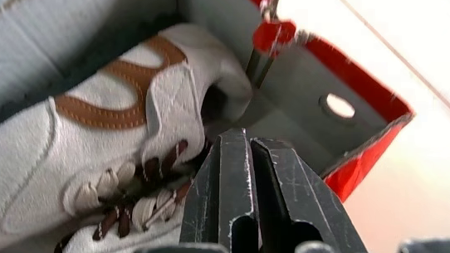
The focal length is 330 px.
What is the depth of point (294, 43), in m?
0.146
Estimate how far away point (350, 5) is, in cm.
23.2
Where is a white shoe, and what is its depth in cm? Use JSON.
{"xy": [42, 169], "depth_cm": 12.3}
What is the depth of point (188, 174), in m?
0.156
